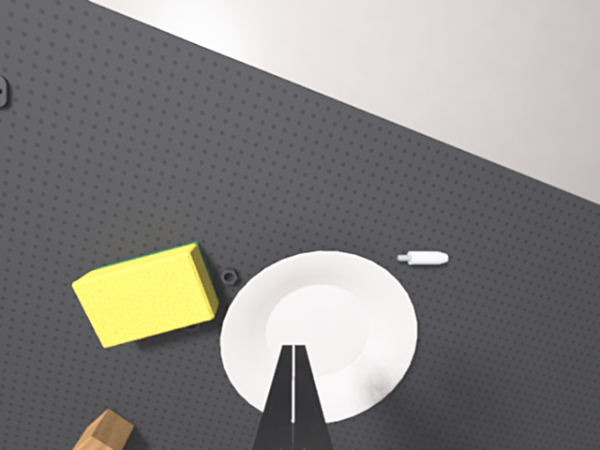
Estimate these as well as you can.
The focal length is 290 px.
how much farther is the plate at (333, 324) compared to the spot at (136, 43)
around 6.5 centimeters
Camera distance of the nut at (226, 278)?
around 25.4 centimeters
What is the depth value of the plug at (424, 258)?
around 25.5 centimeters
